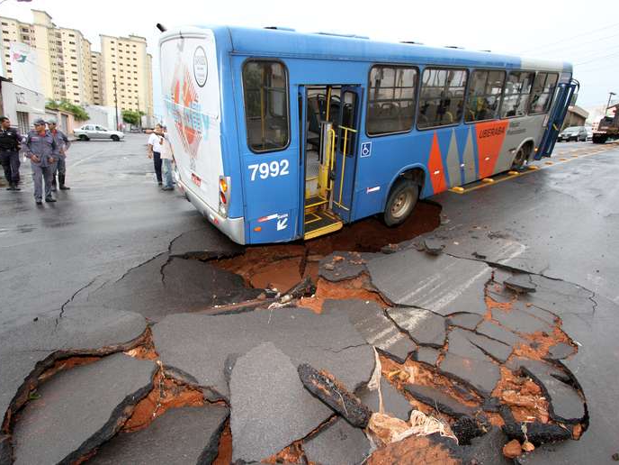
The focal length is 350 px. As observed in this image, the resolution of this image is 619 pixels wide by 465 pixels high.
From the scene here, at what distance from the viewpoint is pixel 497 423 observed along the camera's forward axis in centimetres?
277

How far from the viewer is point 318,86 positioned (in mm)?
4846

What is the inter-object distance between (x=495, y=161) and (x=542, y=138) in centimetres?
305

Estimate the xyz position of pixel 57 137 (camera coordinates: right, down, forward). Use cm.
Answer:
(-577, -217, 816)

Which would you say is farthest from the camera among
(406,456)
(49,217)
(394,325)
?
(49,217)

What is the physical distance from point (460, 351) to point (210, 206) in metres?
3.67

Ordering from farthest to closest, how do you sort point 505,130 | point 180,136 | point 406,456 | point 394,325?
point 505,130 > point 180,136 > point 394,325 > point 406,456

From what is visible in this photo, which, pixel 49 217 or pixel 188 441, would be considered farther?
pixel 49 217

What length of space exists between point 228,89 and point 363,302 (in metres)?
2.93

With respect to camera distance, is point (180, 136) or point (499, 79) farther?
point (499, 79)

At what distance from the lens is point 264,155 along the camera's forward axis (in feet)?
14.8

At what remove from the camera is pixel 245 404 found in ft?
8.94

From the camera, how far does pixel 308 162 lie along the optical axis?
19.9ft

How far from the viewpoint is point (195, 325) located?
3630 mm

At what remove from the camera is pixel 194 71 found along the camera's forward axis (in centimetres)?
445

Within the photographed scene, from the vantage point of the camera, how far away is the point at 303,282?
182 inches

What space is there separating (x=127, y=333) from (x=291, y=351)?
166 centimetres

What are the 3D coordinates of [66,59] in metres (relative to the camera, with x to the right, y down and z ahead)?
(-51.96, -36.84, 76.16)

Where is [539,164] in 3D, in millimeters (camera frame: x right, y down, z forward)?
(7972, -2352, 11771)

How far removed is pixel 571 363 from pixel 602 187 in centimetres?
820

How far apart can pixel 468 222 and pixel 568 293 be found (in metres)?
2.56

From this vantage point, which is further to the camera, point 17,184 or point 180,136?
point 17,184

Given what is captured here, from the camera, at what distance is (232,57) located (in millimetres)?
3915
